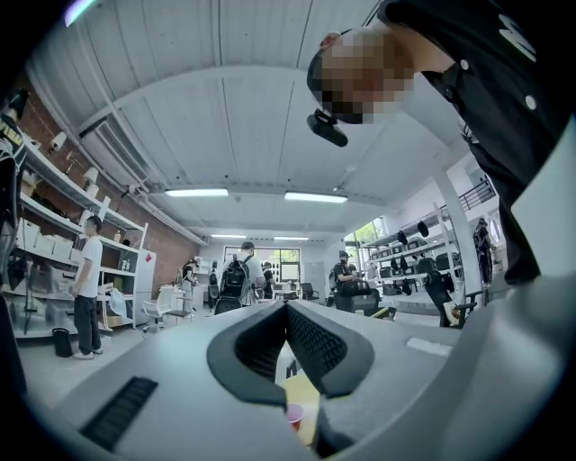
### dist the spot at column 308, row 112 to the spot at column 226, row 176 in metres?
1.79

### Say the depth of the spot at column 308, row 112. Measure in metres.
1.35

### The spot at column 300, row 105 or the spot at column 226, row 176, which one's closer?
spot at column 300, row 105

